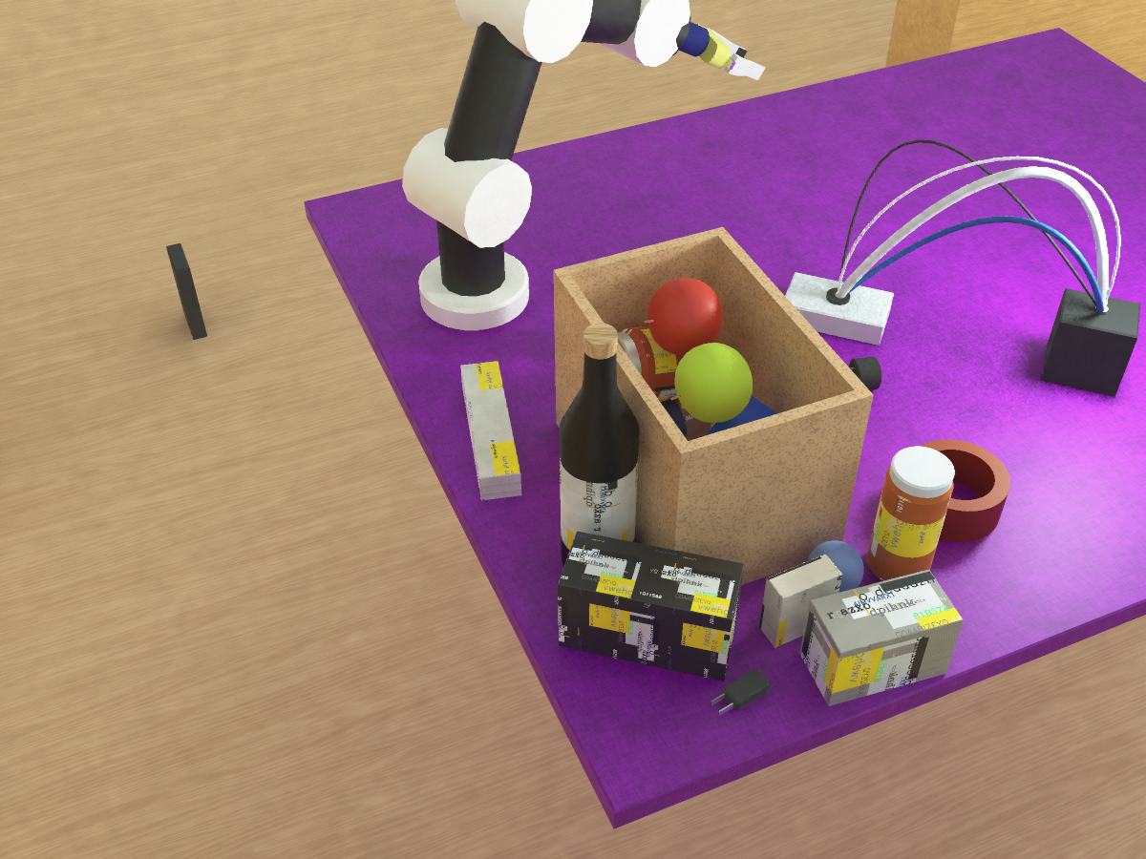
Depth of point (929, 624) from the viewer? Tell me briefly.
Estimated at 1.17 m.
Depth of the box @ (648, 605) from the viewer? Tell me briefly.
Estimated at 1.17 m.
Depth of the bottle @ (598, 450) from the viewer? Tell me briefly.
Estimated at 1.18 m.
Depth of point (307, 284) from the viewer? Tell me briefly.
Estimated at 3.22 m.
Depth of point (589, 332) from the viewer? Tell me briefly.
Estimated at 1.13 m.
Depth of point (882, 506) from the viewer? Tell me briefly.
Estimated at 1.26 m.
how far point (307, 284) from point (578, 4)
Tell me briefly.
Roughly 1.91 m in a straight line.
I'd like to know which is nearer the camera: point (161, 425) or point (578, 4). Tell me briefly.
Closer: point (578, 4)
